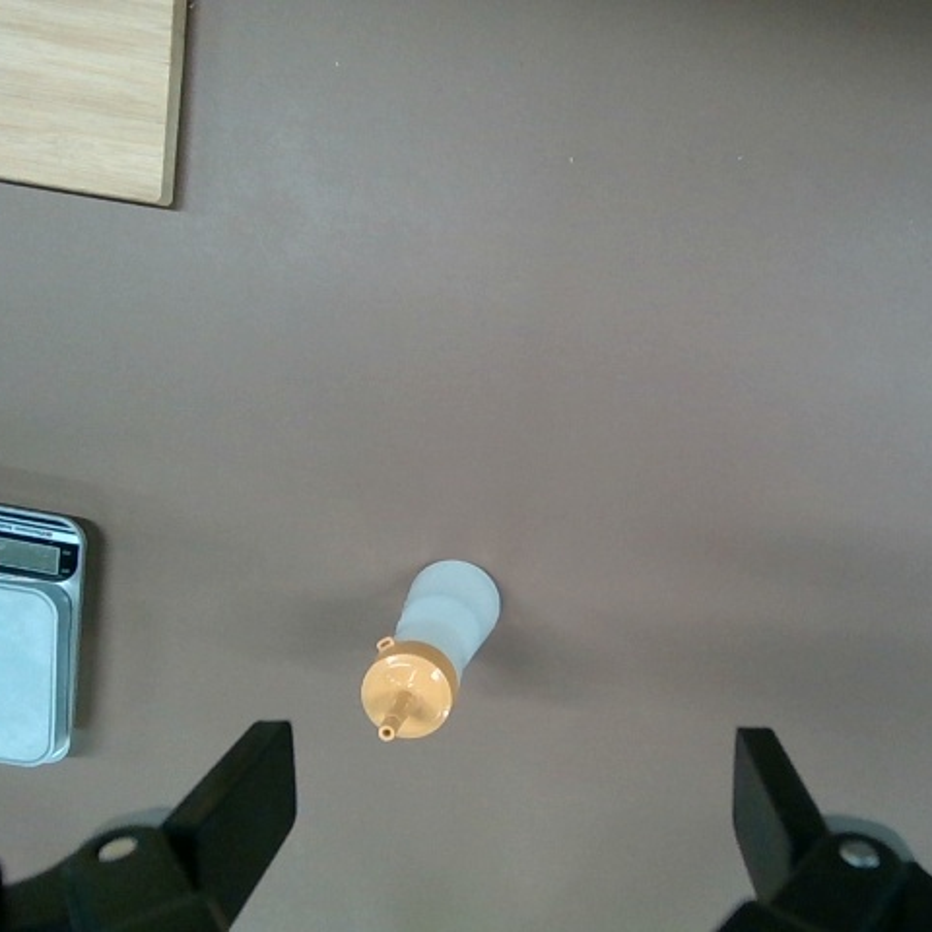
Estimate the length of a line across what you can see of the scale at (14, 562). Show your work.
Physical span ≈ 19.9 cm
Edges: (14, 507), (14, 764)
Span in pixels = 764 − 507 = 257 px
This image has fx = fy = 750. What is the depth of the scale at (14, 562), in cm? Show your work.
Distance from the camera = focal length × physical span ÷ span in pixels = 750 × 19.9 ÷ 257 = 58.1 cm
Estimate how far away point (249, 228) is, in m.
0.540
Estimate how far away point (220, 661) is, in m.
0.597
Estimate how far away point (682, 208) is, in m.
0.534
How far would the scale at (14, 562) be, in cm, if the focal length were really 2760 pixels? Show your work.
Distance from the camera = focal length × physical span ÷ span in pixels = 2760 × 19.9 ÷ 257 = 213.7 cm
